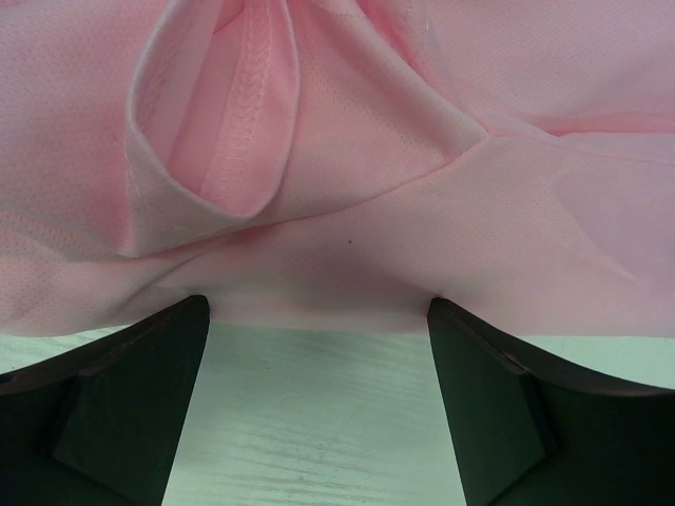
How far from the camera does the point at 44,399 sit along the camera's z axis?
67mm

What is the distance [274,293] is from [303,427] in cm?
6.0

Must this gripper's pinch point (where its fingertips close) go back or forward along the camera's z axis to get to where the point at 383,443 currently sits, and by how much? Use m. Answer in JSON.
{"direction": "forward", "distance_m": 0.031}

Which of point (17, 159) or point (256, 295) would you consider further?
point (256, 295)

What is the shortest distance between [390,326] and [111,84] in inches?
5.03

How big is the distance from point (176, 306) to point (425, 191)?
9.3 cm

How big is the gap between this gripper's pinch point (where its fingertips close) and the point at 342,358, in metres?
0.031

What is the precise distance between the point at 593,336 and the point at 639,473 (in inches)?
6.22

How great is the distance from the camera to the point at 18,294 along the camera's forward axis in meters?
0.131

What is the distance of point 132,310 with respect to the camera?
145 millimetres

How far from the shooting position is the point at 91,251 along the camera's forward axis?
132mm

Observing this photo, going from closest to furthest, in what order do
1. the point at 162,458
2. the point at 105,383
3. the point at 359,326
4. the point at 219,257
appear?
the point at 105,383, the point at 162,458, the point at 219,257, the point at 359,326

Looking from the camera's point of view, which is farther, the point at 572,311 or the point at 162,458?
the point at 572,311

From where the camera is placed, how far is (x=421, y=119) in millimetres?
139

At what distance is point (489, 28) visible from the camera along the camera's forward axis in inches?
5.45

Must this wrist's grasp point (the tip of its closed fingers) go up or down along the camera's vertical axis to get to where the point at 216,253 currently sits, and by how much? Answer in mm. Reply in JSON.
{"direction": "up", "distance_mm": 19}

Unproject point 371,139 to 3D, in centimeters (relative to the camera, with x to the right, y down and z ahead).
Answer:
(1.3, -4.1, 14.2)

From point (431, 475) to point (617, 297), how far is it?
0.379 feet

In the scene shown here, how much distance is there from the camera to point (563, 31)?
0.468 feet

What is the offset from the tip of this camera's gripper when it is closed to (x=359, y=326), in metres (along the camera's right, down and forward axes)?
(0.016, 0.010, 0.018)

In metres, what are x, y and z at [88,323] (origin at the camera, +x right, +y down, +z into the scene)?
(-0.084, 0.022, 0.140)

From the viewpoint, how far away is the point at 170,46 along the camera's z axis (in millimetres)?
117

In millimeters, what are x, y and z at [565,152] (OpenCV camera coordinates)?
(90, -42, 158)

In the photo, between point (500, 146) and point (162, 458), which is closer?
point (162, 458)

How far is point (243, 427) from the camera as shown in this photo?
0.166 meters

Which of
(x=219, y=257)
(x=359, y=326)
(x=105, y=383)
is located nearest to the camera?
(x=105, y=383)

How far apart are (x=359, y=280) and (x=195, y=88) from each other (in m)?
0.086
